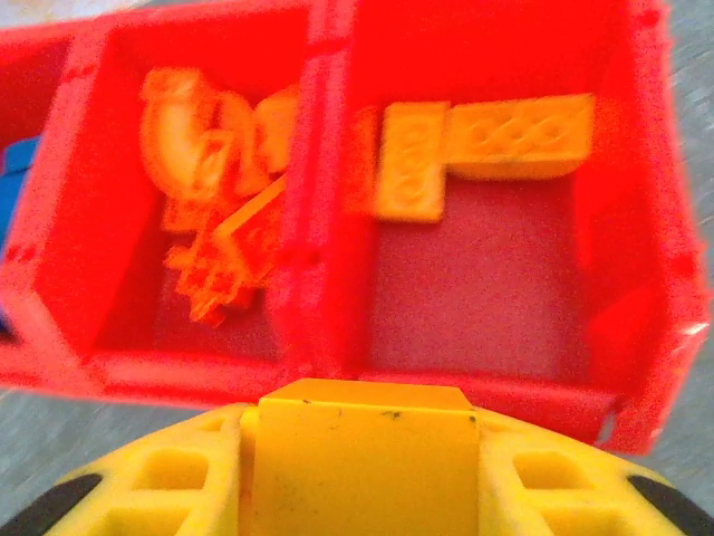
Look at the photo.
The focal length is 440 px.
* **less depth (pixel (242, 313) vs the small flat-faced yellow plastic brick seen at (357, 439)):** the small flat-faced yellow plastic brick seen at (357, 439)
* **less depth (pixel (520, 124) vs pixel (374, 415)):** pixel (374, 415)
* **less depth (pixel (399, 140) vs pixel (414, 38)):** pixel (414, 38)
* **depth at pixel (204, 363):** 181 millimeters
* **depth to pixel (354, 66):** 177 millimeters
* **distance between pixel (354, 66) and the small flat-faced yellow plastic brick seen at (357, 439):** 152 millimeters
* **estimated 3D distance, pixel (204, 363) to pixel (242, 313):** 53 millimeters
